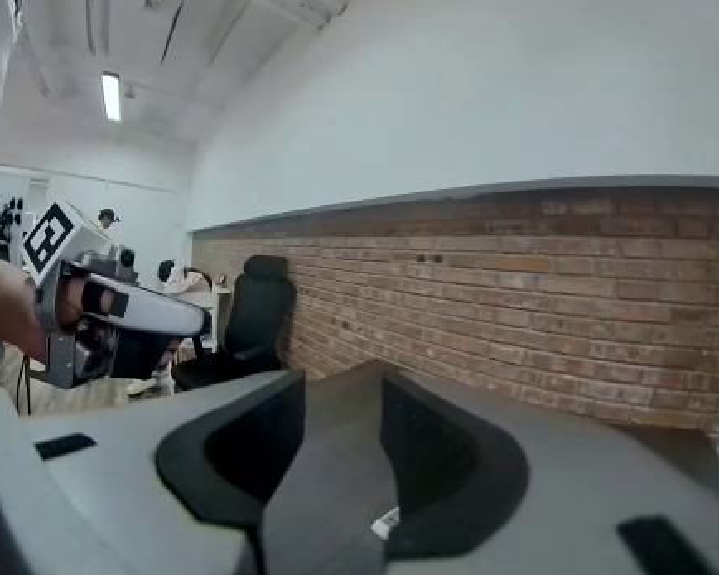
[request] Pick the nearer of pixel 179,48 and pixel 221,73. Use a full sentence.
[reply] Between pixel 179,48 and pixel 221,73, the lens is nearest to pixel 179,48.
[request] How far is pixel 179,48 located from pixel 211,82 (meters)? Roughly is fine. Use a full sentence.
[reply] The real-world distance between pixel 179,48 and pixel 211,82 is approximately 0.6 m.
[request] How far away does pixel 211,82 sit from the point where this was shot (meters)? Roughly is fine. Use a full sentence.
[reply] The depth of pixel 211,82 is 2.0 m.
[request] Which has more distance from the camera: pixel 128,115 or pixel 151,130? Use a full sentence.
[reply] Of pixel 151,130 and pixel 128,115, the one sitting further away is pixel 151,130.
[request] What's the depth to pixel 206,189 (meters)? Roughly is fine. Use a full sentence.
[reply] The image puts pixel 206,189 at a depth of 2.9 m.
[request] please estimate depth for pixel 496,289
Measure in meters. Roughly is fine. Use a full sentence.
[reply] The depth of pixel 496,289 is 0.8 m.
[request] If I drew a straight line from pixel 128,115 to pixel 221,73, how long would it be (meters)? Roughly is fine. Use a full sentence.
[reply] The segment joining pixel 128,115 and pixel 221,73 has a length of 2.2 m.
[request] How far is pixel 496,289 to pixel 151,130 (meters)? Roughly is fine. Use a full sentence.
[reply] In the real scene, pixel 496,289 and pixel 151,130 are separated by 5.3 m, point to point.
